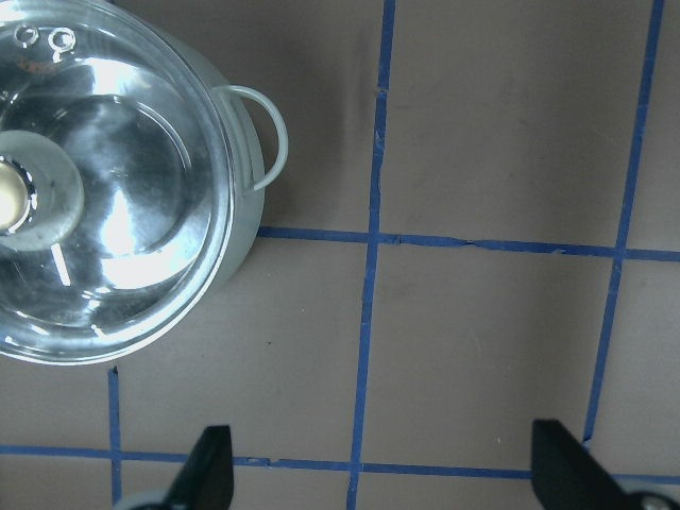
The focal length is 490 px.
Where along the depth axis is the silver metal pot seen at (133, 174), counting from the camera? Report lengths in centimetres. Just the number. 41.1
